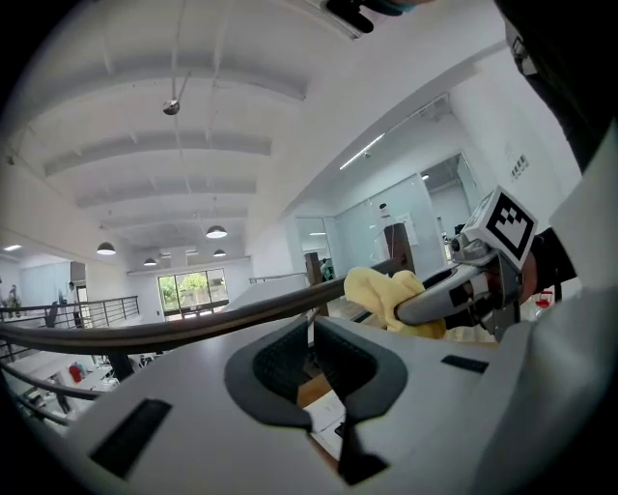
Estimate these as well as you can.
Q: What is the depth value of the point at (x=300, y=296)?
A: 52 cm.
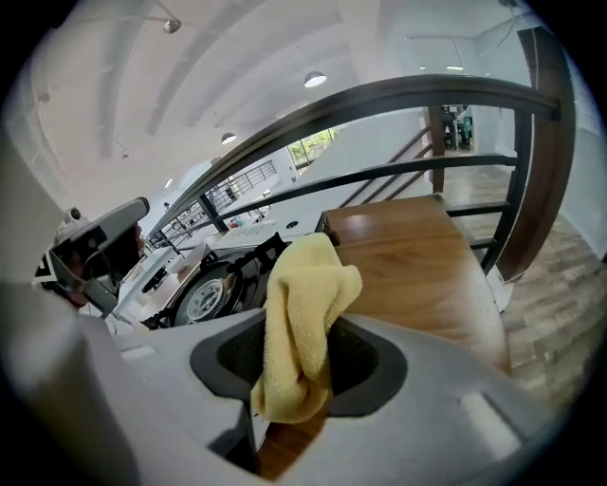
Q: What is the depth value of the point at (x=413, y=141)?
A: 115 cm.
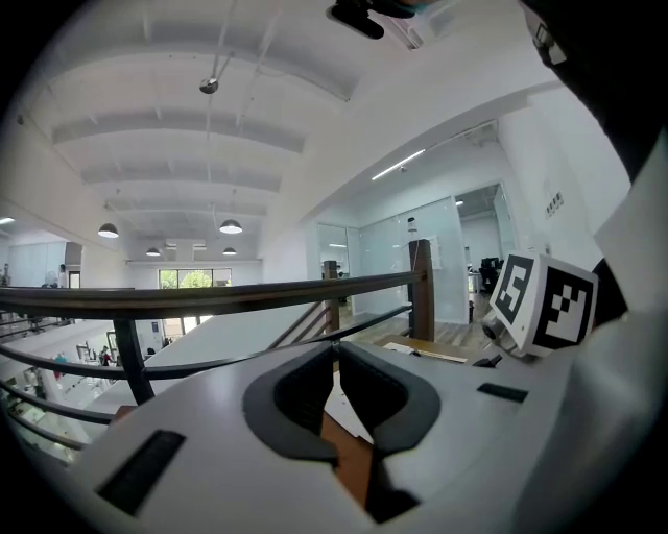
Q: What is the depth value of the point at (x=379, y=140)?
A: 136 cm.
